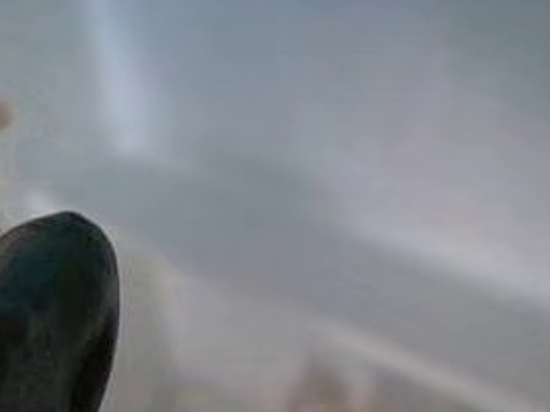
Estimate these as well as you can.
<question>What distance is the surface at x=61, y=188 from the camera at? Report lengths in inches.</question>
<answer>~17.8 inches.</answer>
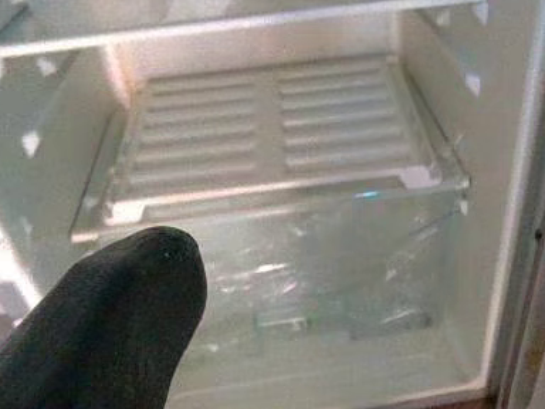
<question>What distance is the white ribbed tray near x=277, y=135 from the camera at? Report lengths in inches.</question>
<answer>~23.2 inches.</answer>
